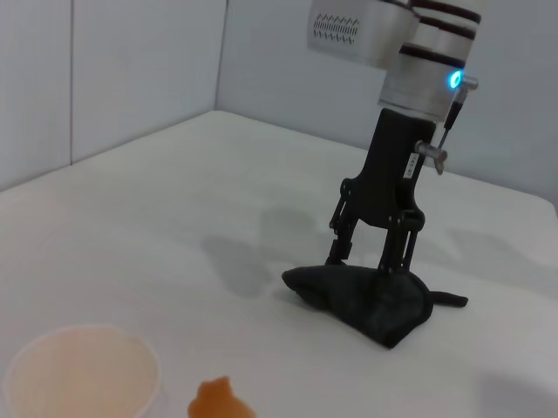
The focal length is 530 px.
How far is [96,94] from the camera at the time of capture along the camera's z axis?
25.82 inches

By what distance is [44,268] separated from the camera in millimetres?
452

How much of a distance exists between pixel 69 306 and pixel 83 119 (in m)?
0.305

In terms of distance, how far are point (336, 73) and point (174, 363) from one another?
0.632 meters

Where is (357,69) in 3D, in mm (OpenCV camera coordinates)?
(138, -232, 870)

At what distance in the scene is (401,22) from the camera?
1.159 feet

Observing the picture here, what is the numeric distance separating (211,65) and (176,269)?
0.533 m

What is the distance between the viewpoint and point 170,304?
1.436ft

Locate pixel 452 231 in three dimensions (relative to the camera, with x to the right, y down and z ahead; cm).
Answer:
(22.4, 2.5, 67.1)

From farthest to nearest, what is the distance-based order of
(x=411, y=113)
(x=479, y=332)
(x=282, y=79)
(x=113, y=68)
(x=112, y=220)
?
1. (x=282, y=79)
2. (x=113, y=68)
3. (x=112, y=220)
4. (x=479, y=332)
5. (x=411, y=113)

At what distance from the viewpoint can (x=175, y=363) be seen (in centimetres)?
37.9

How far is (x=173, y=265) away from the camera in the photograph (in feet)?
1.609

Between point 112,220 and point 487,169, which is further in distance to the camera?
point 487,169

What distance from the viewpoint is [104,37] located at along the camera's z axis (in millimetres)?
638

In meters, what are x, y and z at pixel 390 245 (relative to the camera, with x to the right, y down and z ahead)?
(0.095, 0.028, 0.435)

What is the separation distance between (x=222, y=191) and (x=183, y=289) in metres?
0.219

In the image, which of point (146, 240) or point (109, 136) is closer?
point (146, 240)

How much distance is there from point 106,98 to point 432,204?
456 millimetres

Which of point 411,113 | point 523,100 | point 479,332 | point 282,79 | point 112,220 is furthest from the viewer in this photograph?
point 282,79

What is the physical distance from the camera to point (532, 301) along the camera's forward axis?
1.793ft

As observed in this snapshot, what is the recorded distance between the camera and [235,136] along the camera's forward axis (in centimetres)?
86.0

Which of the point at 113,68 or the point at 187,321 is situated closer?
the point at 187,321

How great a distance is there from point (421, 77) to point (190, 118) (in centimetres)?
58.7
